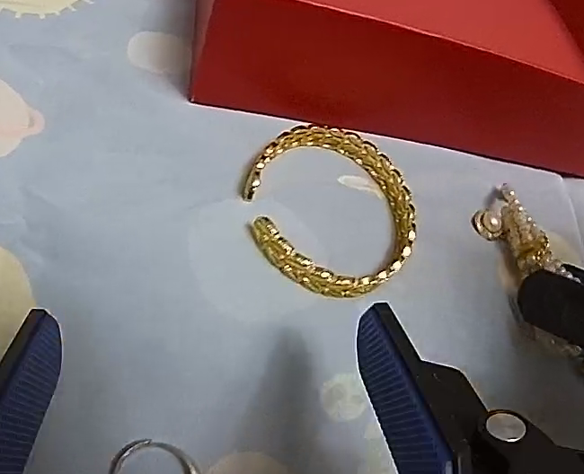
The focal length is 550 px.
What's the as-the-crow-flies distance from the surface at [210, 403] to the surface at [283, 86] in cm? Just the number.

10.2

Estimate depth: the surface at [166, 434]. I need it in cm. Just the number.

12.7

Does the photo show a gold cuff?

yes

